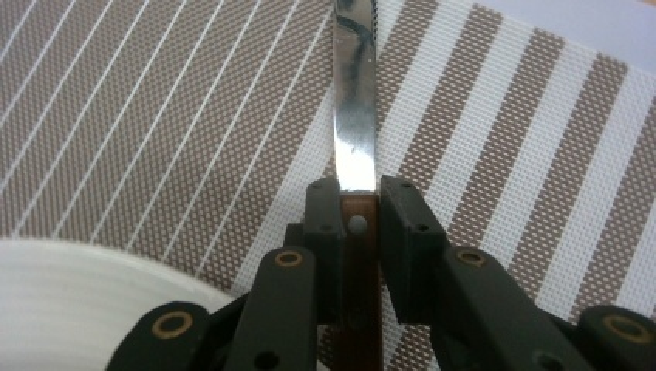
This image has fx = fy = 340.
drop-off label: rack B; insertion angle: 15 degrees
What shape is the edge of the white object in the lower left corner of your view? Curved, like part of a circle
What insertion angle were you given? 15 degrees
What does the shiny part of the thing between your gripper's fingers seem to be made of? Metal
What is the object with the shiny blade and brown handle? A knife
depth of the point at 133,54 The camera is 121 millimetres from the point at 133,54.
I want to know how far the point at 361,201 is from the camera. Estimated at 90 millimetres.
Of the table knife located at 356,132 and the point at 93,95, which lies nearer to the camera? the table knife located at 356,132
